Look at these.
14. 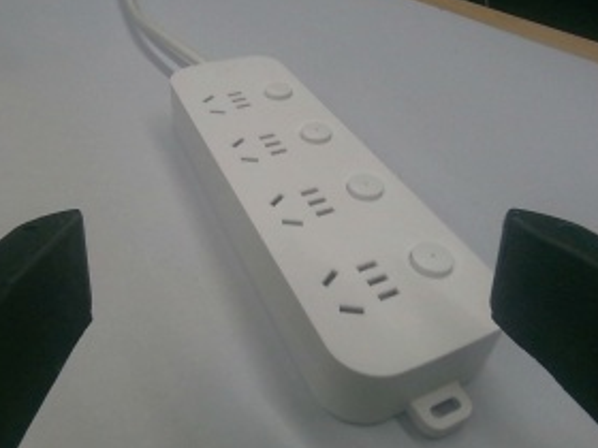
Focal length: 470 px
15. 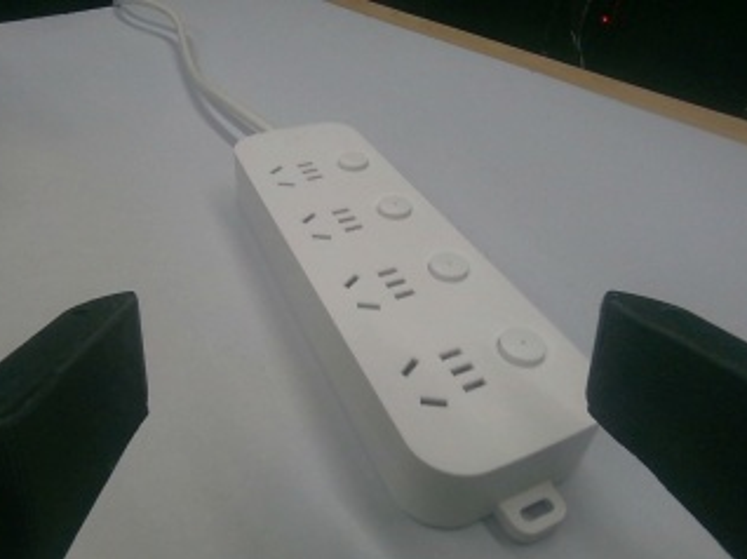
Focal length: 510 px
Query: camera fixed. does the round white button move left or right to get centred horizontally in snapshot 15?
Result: Left.
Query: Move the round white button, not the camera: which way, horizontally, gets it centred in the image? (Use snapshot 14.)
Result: Left.
